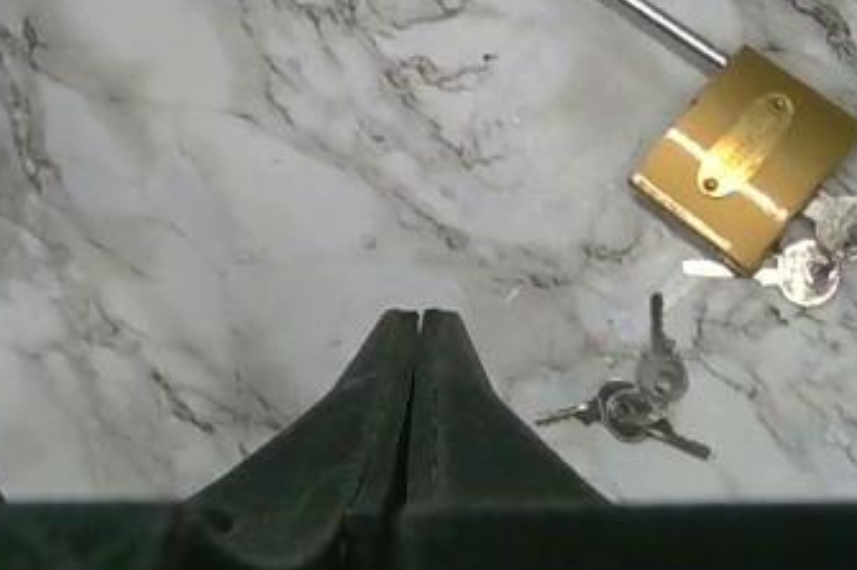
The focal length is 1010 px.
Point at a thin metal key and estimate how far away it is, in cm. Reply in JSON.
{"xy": [658, 374], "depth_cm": 29.9}
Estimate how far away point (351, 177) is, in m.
0.338
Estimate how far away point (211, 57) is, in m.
0.362
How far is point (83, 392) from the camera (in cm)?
33.8
